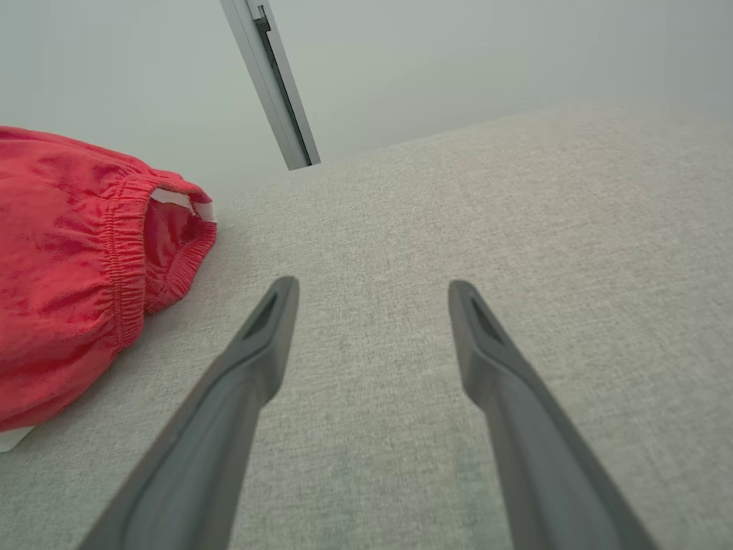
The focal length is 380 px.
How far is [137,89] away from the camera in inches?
24.26

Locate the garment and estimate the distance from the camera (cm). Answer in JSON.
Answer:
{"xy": [22, 265], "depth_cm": 18.2}

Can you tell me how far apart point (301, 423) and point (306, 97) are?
1.941 feet

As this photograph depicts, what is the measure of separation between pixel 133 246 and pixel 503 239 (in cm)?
20.9

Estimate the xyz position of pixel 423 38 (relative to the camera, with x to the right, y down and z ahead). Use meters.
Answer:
(0.088, -0.367, 0.576)

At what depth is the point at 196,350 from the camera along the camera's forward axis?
0.21 m

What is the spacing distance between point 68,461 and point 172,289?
10.4 centimetres

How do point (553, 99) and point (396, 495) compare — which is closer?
point (396, 495)

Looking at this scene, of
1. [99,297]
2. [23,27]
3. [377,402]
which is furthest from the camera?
[23,27]

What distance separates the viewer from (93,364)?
198 mm

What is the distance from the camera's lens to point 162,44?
57.6cm

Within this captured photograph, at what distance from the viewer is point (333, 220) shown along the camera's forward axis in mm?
286

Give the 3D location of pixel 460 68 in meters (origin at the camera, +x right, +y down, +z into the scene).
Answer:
(0.152, -0.335, 0.603)

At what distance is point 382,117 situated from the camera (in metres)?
0.65

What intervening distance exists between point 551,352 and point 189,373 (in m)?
0.18

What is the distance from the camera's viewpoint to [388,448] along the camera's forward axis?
15.2 centimetres

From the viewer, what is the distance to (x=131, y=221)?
0.21m
